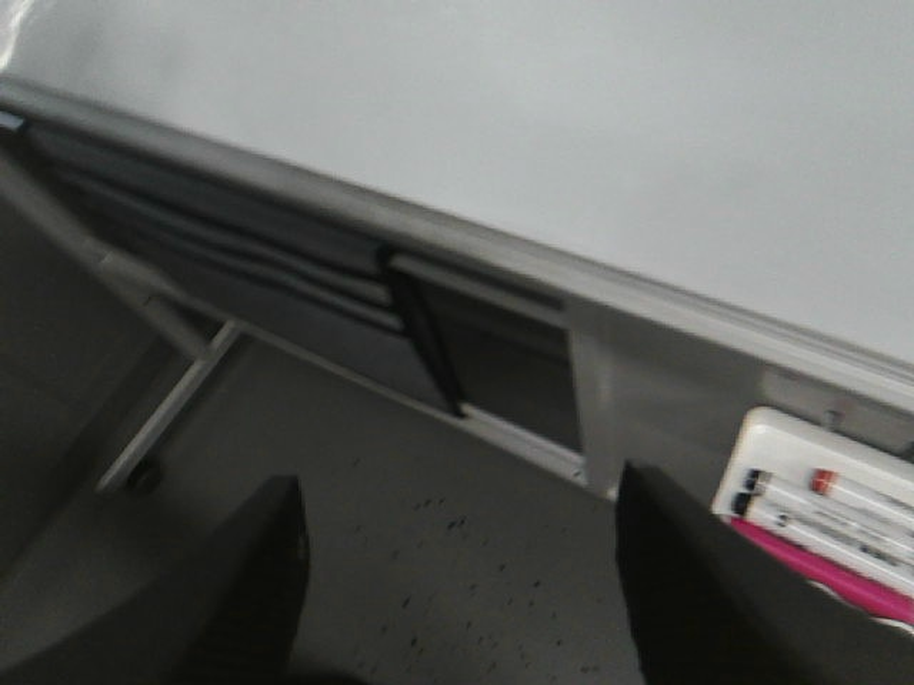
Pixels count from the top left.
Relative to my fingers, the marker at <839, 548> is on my right.
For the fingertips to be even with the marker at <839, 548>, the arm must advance 0.201 m.
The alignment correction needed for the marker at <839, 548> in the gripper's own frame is 0.197 m right and 0.165 m down.
